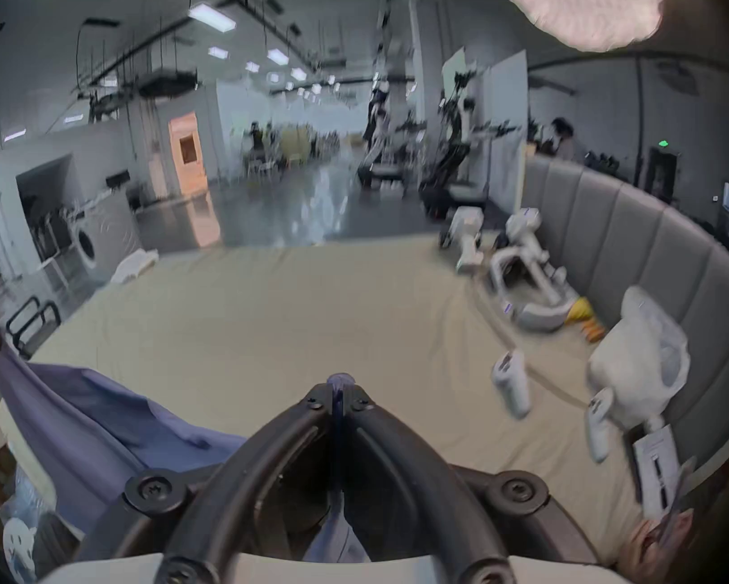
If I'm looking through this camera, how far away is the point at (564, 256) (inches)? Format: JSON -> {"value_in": 26.1}
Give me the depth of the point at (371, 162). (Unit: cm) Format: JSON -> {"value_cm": 364.7}
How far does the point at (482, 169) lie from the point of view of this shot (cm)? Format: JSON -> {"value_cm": 312.3}
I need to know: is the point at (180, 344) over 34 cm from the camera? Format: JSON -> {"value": true}
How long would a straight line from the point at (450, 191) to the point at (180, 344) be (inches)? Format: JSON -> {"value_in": 98.6}
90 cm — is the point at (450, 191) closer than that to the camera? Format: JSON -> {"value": false}
